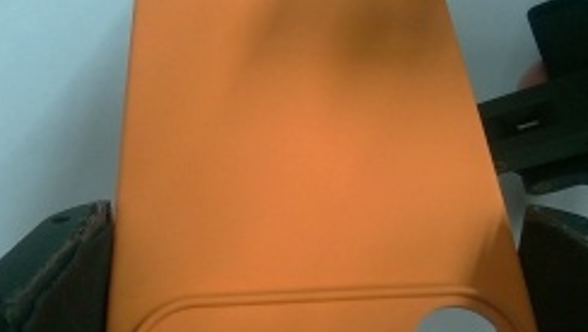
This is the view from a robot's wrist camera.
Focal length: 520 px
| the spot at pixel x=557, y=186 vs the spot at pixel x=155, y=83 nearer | spot at pixel x=155, y=83 |
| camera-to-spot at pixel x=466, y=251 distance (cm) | 9.0 |
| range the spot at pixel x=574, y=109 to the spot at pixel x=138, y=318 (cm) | 12.0 |
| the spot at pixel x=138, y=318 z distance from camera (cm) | 8.4 |
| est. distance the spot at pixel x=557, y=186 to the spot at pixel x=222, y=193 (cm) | 11.2 |
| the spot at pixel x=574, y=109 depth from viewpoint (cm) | 14.0 |
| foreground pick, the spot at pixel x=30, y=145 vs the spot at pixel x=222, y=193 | spot at pixel x=222, y=193 |
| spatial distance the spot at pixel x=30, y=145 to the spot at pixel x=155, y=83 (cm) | 10.2 |
